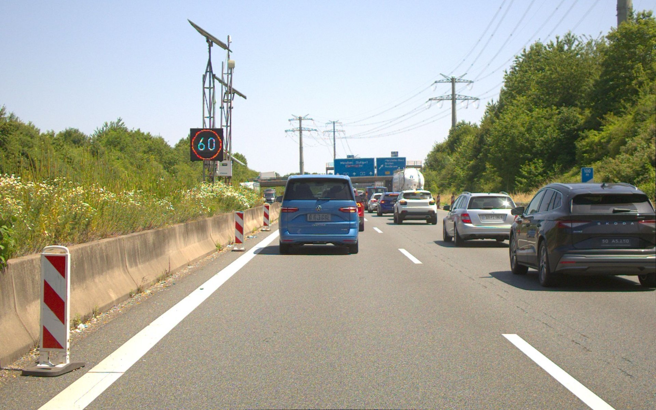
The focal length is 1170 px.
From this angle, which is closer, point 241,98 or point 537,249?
point 537,249

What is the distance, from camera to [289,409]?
26.3 feet

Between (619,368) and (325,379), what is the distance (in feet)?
8.51

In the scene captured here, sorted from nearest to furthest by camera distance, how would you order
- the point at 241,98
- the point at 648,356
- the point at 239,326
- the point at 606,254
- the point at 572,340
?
the point at 648,356, the point at 572,340, the point at 239,326, the point at 606,254, the point at 241,98

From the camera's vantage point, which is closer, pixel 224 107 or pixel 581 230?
pixel 581 230

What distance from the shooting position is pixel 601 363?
10.2 meters

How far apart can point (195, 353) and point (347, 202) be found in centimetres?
1649

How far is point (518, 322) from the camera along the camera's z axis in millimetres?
13294

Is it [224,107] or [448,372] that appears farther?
[224,107]

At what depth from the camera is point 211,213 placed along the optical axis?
87.1 feet

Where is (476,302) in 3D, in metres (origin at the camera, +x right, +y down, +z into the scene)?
(2.01, 1.35, 15.58)

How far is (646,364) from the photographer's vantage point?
33.3 ft

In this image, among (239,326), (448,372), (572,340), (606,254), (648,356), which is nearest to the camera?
(448,372)

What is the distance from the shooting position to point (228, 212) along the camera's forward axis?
32845mm

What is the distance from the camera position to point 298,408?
26.5 ft

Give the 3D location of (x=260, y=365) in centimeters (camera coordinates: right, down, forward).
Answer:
(-56, 140, 1004)

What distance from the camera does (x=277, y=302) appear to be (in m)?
15.6

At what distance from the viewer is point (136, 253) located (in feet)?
55.6

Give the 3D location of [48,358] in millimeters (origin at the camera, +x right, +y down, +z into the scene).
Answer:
(-2267, 1280, 9562)

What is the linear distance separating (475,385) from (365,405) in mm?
1240

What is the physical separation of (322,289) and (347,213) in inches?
373

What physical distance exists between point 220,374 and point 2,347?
185cm

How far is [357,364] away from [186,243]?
12750 millimetres
